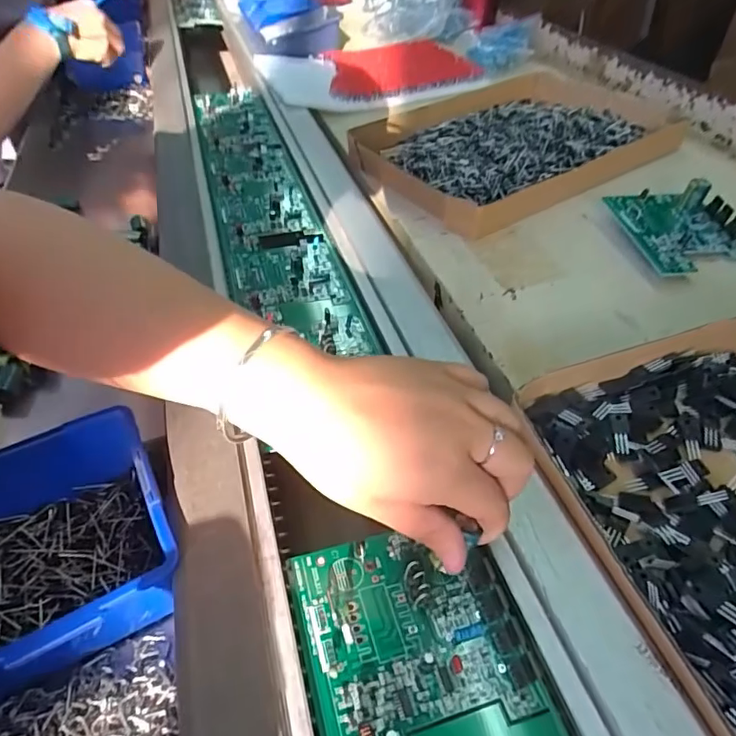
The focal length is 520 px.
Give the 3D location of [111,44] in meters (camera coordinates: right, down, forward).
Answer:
(-0.372, -0.469, 0.758)

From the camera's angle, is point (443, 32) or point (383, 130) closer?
point (383, 130)

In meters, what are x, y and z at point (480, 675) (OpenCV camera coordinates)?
(0.048, 0.131, 0.223)

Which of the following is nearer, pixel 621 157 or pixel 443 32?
pixel 621 157

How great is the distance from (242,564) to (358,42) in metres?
1.07

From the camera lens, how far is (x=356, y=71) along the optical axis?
31.55 inches

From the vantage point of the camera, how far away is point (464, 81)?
0.77m

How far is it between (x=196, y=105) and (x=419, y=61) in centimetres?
36.9

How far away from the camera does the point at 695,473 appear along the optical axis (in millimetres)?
285

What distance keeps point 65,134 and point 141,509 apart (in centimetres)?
75.9

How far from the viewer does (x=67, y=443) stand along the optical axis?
0.30 m

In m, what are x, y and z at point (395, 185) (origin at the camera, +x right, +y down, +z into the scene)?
(0.028, -0.187, 0.535)

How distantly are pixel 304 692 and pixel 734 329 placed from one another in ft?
1.08

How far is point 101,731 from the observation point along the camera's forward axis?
0.791ft

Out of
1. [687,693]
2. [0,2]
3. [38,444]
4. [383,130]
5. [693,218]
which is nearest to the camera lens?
[687,693]

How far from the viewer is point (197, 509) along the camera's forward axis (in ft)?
0.86

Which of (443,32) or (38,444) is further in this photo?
(443,32)

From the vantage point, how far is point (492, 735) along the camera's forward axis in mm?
208

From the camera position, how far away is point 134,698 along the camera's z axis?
0.25m

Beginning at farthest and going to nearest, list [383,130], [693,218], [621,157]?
1. [383,130]
2. [621,157]
3. [693,218]

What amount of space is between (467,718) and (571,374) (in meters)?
0.19

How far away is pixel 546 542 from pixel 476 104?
0.60m

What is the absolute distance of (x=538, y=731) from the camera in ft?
0.69
